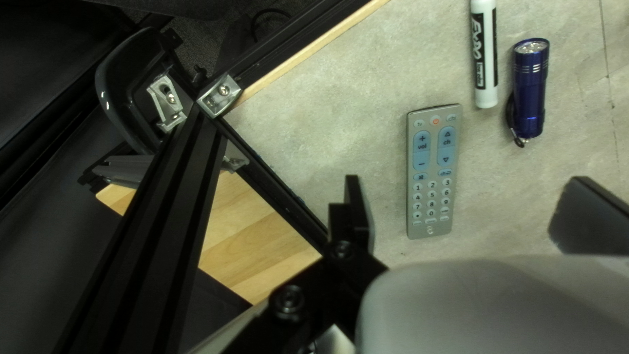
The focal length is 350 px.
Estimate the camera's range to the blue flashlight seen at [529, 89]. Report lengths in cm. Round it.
approx. 29 cm
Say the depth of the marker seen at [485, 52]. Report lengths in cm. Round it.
approx. 28 cm
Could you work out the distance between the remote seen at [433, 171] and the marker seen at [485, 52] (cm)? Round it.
approx. 11 cm
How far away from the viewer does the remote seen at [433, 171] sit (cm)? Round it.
approx. 33 cm
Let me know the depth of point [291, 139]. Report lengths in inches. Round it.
approx. 13 in
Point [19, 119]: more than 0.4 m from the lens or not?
yes
